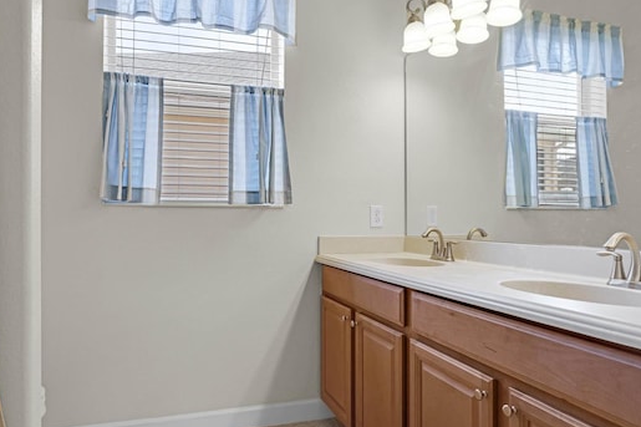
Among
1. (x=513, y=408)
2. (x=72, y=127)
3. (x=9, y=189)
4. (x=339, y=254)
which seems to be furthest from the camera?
(x=339, y=254)

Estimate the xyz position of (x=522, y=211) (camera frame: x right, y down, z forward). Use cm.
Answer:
(81, -1, 183)

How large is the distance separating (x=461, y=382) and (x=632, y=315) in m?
0.51

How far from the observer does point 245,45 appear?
7.39 feet

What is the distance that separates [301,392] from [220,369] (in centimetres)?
45

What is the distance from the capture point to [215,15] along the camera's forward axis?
215 cm

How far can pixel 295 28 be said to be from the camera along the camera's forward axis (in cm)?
233

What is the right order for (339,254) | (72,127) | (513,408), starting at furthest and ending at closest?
(339,254)
(72,127)
(513,408)

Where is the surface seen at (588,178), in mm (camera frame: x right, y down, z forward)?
(901, -117, 1542)

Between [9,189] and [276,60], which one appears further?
[276,60]

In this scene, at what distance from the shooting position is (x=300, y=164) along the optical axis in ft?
7.67

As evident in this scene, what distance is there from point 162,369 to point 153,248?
58 cm

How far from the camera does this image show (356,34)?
2460 millimetres

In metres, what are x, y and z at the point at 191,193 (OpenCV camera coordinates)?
(-0.62, -0.10, 2.14)

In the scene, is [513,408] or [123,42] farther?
[123,42]

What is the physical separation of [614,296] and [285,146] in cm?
151

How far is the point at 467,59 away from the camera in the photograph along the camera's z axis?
212cm

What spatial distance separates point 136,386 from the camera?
207 cm

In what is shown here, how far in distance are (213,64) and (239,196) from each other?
2.15 feet

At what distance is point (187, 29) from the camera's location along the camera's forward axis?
2149 mm

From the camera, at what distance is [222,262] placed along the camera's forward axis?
7.22 feet

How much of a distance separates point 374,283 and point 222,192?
2.93 ft

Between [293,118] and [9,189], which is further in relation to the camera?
[293,118]
